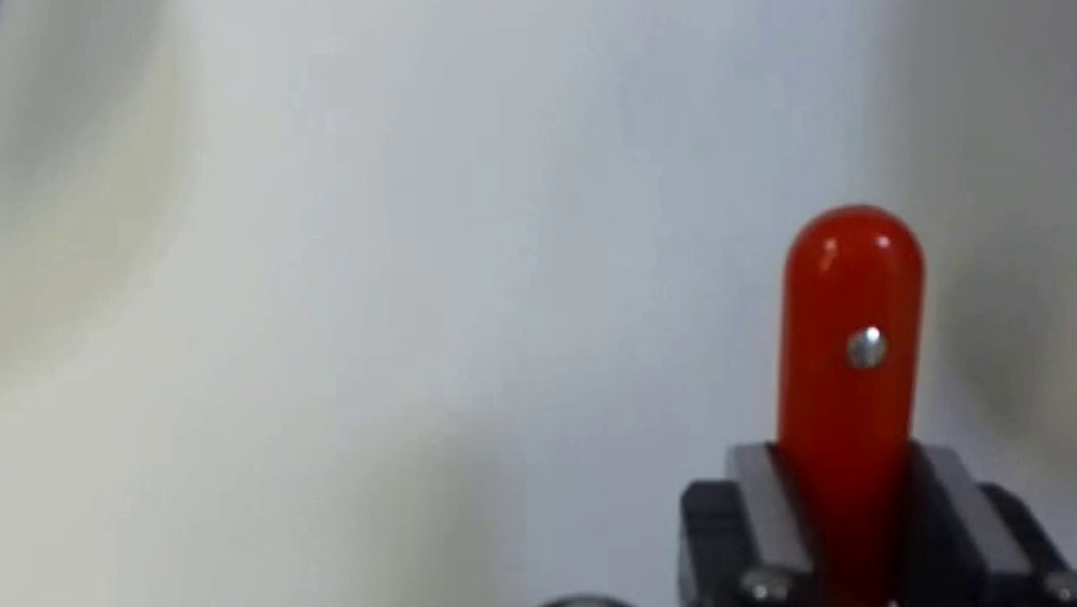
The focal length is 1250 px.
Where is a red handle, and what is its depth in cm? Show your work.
Pixel: (852, 311)
Opposite edges: (777, 431), (906, 442)
Size in the image = √((906 − 777)² + (442 − 431)²) = 129 px
Real size ≈ 1.7 cm
Depth = focal length × real size / size in the image = 1250 × 1.7 / 129 = 16.5 cm
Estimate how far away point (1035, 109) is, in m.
0.211
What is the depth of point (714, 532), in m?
0.152
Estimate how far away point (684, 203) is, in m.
0.211
